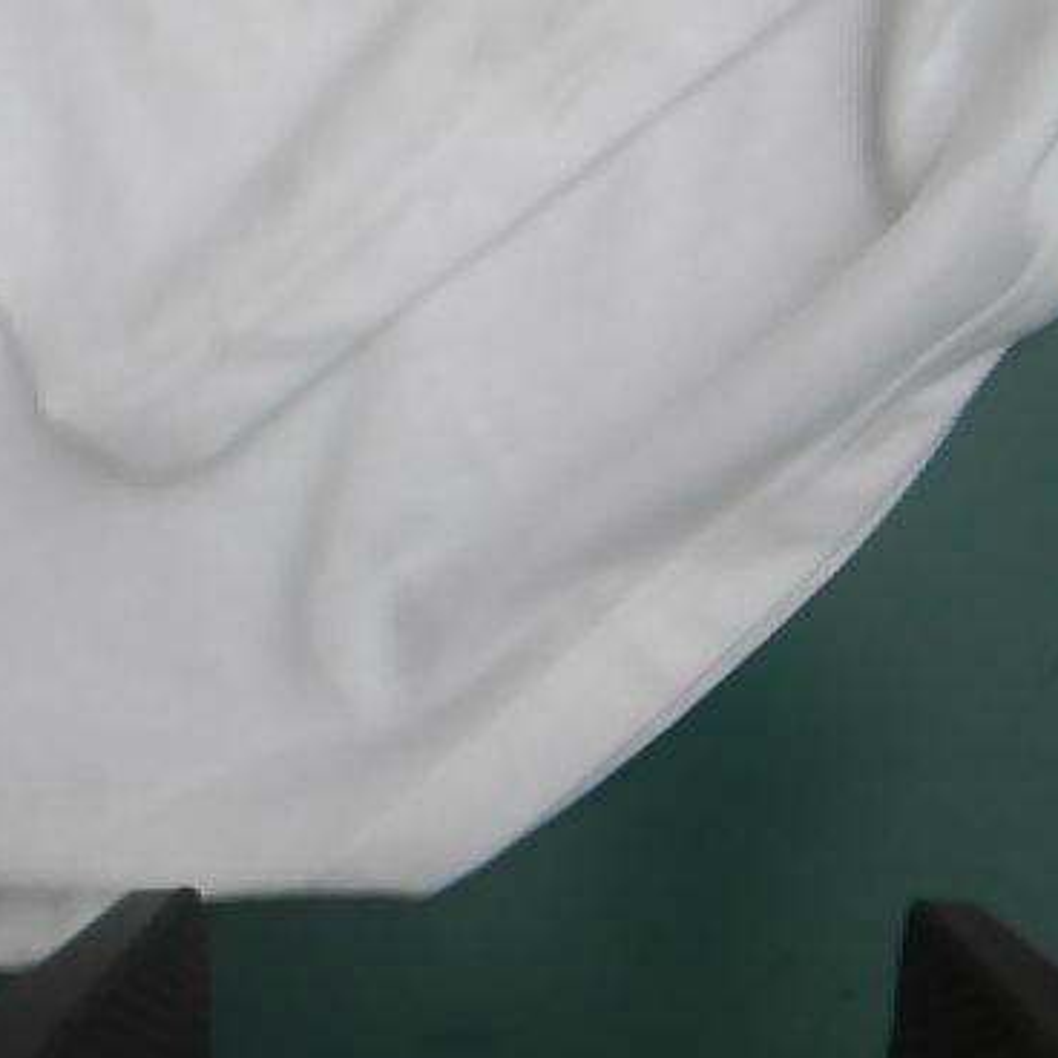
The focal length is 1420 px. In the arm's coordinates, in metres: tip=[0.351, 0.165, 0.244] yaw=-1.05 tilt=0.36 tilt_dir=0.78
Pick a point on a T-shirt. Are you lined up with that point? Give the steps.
T-shirt: pixel (426, 378)
Where the gripper would land: (616, 780)
Offset right in the image ≈ -0.039 m
Offset up in the image ≈ 0.077 m
Image right, in the arm's axes = (cos(yaw), sin(yaw)) = (cos(-1.05), sin(-1.05)) = (0.498, -0.867)
Image up, in the arm's axes = (-sin(yaw), cos(yaw)) = (0.867, 0.498)
Move = offset right × image right + offset up × image up = -0.039 × (0.498, -0.867) + 0.077 × (0.867, 0.498) = (0.047, 0.072) m
Goal = tip + move = (0.351, 0.165) + (0.047, 0.072) = (0.398, 0.237) m
Length of the move = √(0.047² + 0.072²) = 0.086 m
Lined up (within 0.02 m)? 0.086 ≥ 0.02, so no
